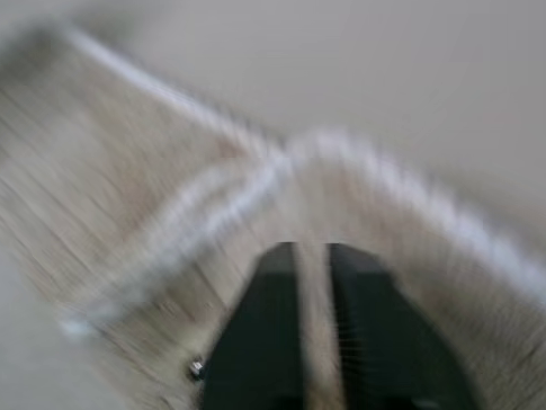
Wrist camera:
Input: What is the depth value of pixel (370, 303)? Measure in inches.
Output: Looks like 2.8 in.
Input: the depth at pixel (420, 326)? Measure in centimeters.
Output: That's 7.0 cm.
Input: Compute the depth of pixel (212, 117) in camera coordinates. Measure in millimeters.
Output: That's 178 mm.
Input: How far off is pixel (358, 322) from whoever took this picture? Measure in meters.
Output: It's about 0.069 m away.
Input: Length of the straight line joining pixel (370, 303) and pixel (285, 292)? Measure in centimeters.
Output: 1.4 cm or so.
